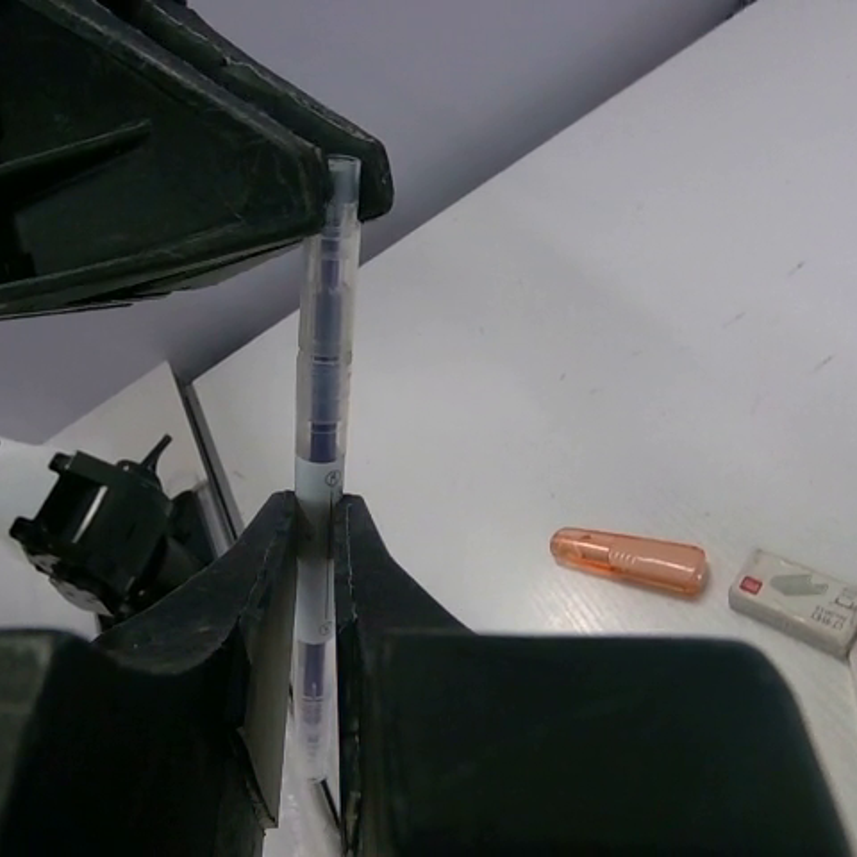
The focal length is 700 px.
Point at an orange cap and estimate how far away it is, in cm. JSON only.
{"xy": [629, 561], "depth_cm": 38.8}
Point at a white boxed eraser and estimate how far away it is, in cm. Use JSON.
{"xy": [798, 590], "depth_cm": 33.9}
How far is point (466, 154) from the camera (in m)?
0.723
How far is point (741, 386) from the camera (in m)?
0.436
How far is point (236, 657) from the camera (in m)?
0.067
